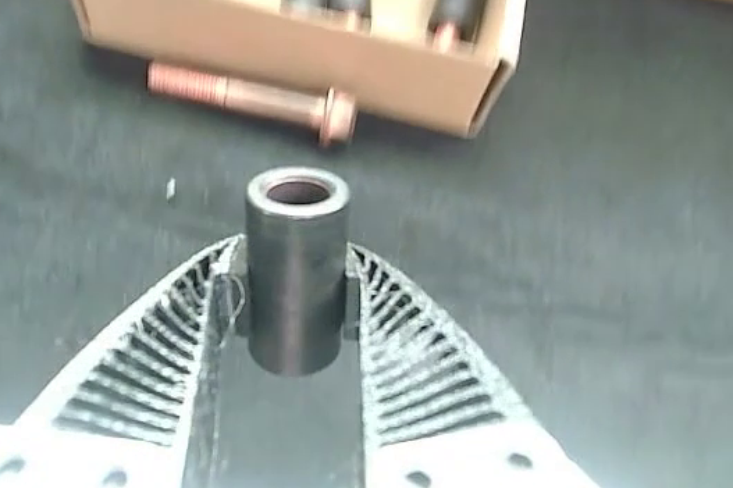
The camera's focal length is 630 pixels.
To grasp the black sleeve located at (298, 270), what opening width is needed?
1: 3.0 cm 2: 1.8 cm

2: 1.8 cm

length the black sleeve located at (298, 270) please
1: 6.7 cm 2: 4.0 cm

2: 4.0 cm

